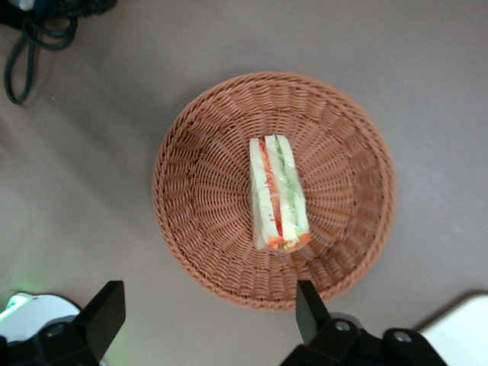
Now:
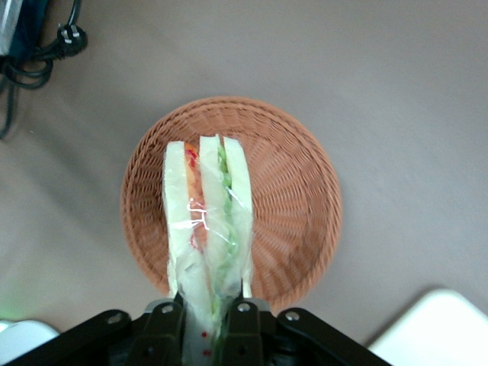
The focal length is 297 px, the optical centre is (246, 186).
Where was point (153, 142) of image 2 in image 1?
[192, 119]
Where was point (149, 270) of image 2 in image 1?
[180, 255]
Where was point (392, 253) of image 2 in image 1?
[437, 251]
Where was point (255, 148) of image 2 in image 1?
[302, 131]
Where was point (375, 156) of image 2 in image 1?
[432, 148]
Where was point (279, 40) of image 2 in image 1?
[338, 10]
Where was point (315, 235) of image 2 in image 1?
[361, 228]
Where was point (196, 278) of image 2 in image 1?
moved
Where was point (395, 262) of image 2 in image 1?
[439, 261]
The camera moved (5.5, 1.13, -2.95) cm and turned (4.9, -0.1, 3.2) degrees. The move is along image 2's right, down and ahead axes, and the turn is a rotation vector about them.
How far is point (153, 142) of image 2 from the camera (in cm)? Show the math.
Same point in image 1: (192, 119)
Lens distortion: small
Corrected for the turn = (192, 119) rotated by (-4.9, 0.1, -3.2) degrees = (190, 148)
Parallax in x = 190 - 153 = 37 px
Pixels from centre = 190 - 246 = -56 px
Depth = (focal length * move right - pixels from centre * move ahead) / parallax = (297 * 5.5 - (-56) * (-2.95)) / 37 = (1633.5 - 165.2) / 37 = 1468.3 / 37 = 39.7 cm
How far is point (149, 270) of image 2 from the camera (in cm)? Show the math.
Same point in image 1: (180, 255)
Lens distortion: small
Corrected for the turn = (180, 255) rotated by (-4.9, 0.1, -3.2) degrees = (184, 286)
Parallax in x = 184 - 149 = 35 px
Pixels from centre = 184 - 246 = -62 px
Depth = (focal length * move right - pixels from centre * move ahead) / parallax = (297 * 5.5 - (-62) * (-2.95)) / 35 = (1633.5 - 182.9) / 35 = 1450.6 / 35 = 41.4 cm
